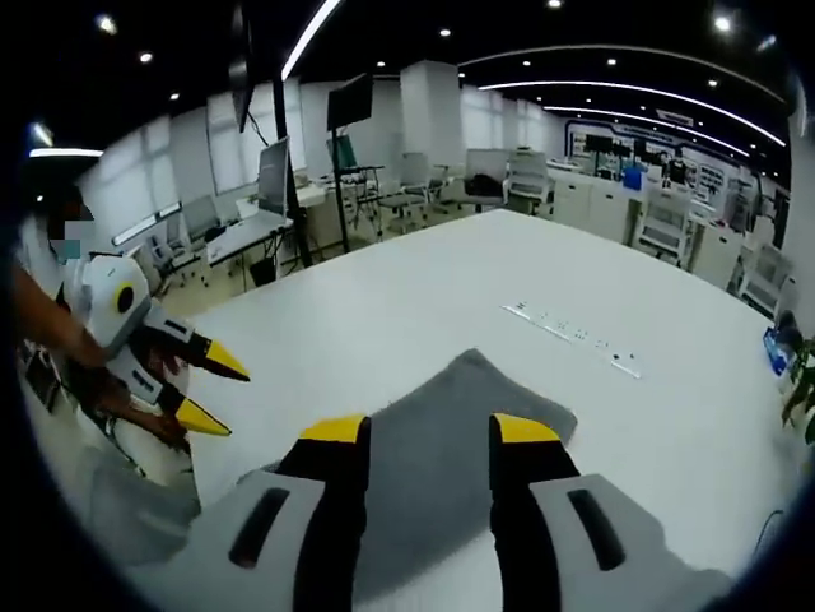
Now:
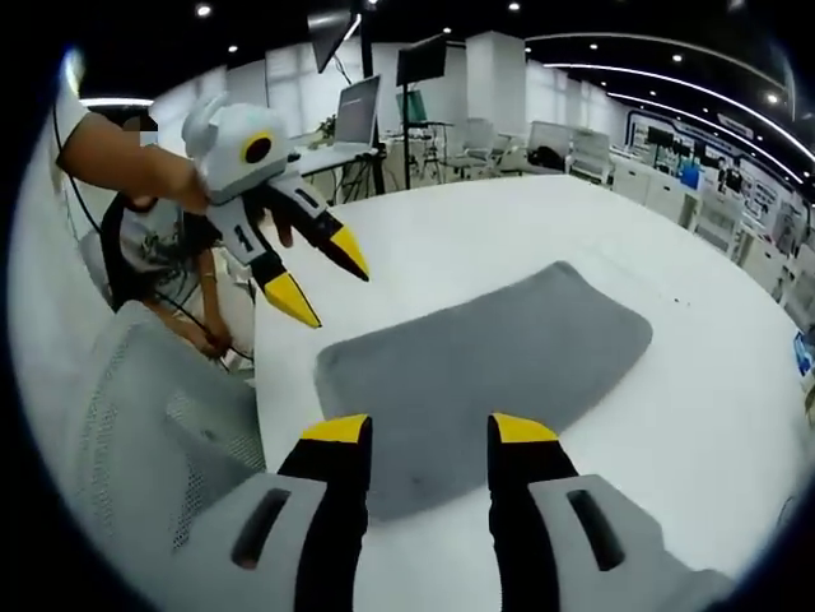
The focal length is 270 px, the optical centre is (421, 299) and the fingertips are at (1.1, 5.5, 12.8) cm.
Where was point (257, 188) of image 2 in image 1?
[136, 330]
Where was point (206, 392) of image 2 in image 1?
[159, 508]
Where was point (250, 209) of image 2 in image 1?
[137, 352]
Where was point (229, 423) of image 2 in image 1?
[180, 525]
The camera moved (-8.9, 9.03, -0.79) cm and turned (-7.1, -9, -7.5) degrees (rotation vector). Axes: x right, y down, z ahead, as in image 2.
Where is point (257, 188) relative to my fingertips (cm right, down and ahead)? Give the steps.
Match in image 1: (136, 330)
Lens distortion: too large to triangulate
Depth by eye: about 19.4 cm
Right of the camera: about -14.6 cm
Down from the camera: about -9.9 cm
From the fingertips = (right, down, depth) - fingertips = (-14.6, -9.9, 19.4) - (1.1, 5.5, 12.8) = (-15.7, -15.4, 6.6) cm
If I closed now, would that point be between the fingertips? no
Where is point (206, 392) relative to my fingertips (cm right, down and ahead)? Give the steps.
Match in image 1: (159, 508)
Lens distortion: too large to triangulate
Depth by eye: about 18.0 cm
Right of the camera: about -19.9 cm
Down from the camera: about 8.7 cm
From the fingertips = (right, down, depth) - fingertips = (-19.9, 8.7, 18.0) - (1.1, 5.5, 12.8) = (-21.0, 3.2, 5.2) cm
If I closed now, would that point be between the fingertips? no
